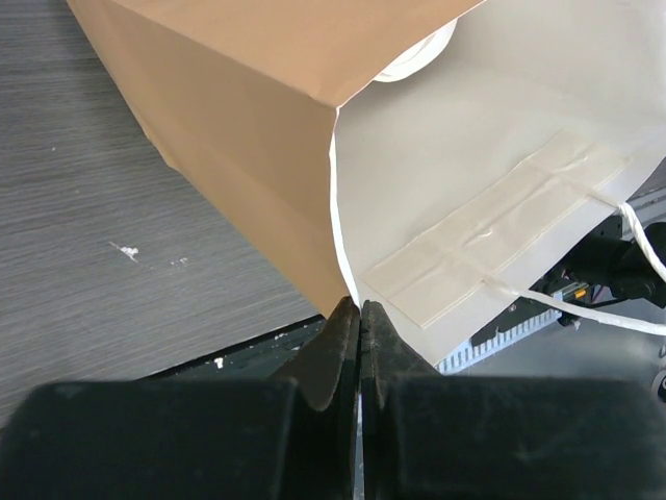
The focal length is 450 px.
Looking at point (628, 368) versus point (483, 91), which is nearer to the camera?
point (483, 91)

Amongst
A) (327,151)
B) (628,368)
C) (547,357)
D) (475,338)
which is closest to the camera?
(327,151)

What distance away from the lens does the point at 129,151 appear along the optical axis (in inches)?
13.02

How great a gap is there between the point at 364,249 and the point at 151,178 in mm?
197

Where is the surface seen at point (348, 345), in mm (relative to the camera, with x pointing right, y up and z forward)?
(4, -21, 101)

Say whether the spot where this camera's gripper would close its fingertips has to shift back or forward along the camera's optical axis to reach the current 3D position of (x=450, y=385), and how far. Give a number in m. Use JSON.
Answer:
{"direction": "back", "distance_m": 0.115}

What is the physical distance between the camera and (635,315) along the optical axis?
0.68 metres

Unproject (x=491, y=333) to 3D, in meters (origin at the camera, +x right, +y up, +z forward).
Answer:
(0.195, -0.102, 0.535)

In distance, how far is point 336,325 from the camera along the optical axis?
11.5 centimetres

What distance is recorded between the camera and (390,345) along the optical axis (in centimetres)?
9.9

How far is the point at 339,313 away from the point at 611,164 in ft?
0.65

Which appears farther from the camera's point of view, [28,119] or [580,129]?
[28,119]

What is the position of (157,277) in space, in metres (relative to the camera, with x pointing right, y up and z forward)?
(-0.134, -0.021, 0.355)

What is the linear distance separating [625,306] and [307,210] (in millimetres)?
716

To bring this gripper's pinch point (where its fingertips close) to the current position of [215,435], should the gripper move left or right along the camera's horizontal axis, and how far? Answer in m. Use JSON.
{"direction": "left", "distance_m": 0.017}

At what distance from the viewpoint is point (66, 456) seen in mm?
32

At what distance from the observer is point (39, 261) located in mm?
318

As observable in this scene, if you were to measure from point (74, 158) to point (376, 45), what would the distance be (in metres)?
0.28

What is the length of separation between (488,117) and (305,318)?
241 millimetres

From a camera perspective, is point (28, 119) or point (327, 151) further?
point (28, 119)

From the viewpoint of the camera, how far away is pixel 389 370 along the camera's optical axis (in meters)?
0.09

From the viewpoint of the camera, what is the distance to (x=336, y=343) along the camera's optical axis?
10.1 cm

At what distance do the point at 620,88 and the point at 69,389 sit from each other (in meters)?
0.29

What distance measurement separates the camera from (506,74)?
0.881 feet

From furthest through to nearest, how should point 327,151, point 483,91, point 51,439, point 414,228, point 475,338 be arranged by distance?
point 475,338 → point 483,91 → point 414,228 → point 327,151 → point 51,439

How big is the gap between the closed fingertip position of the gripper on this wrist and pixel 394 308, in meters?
0.05

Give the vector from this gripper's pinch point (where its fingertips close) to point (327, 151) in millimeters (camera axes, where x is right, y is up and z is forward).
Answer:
(-10, 42, -44)
